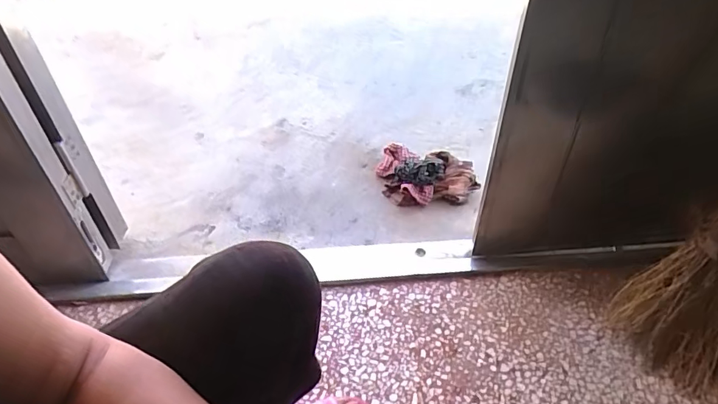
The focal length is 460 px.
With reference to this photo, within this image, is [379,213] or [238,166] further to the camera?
[238,166]

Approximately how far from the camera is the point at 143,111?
5.049ft

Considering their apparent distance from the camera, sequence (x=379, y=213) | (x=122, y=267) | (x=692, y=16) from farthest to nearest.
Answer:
1. (x=379, y=213)
2. (x=122, y=267)
3. (x=692, y=16)

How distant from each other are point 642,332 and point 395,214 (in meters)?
0.586

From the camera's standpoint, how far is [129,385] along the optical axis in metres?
0.332

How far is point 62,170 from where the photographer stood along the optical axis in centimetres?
87.1

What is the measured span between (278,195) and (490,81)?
1025mm

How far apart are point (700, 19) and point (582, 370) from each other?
0.714 metres

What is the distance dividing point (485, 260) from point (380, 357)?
341 mm

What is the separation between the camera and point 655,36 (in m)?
0.934

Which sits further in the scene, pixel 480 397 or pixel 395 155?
pixel 395 155

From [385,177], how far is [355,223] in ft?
0.596

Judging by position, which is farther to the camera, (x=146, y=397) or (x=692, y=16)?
(x=692, y=16)

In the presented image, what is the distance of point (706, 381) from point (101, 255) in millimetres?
1193

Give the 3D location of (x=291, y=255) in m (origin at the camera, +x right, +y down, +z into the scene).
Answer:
(-0.063, 0.050, 0.435)

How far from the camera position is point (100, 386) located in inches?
12.66

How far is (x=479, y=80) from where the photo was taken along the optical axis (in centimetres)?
185.0

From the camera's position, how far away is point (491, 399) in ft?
2.637

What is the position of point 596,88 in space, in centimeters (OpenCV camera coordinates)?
(54.8, -26.3, 107.1)

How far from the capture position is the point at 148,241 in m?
1.127

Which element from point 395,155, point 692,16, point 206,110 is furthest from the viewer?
point 206,110

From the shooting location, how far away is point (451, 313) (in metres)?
0.942

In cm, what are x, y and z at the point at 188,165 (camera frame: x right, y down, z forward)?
(-50.8, -11.0, 138.3)
